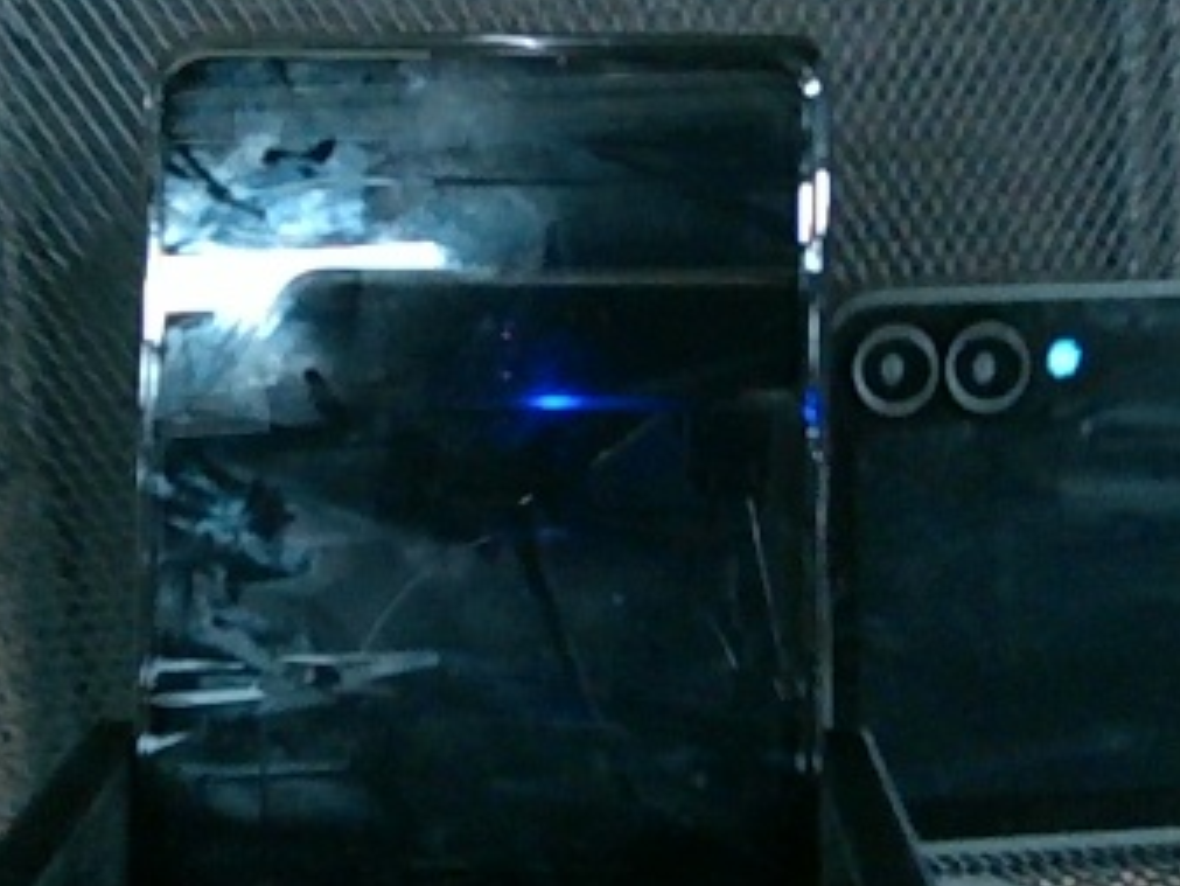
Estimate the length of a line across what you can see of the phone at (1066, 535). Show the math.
Physical size ≈ 7.9 cm
Opposite edges: (1066, 288), (1066, 835)
Size in pixels = 835 - 288 = 547 px
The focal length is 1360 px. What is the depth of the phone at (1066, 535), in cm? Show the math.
Distance from the camera = focal length · physical size / size in pixels = 1360 · 7.9 / 547 = 19.6 cm
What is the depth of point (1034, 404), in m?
0.188
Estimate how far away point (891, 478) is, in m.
0.189
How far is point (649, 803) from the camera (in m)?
0.138
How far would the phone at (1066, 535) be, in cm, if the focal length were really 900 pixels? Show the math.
Distance from the camera = focal length · physical size / size in pixels = 900 · 7.9 / 547 = 13.0 cm
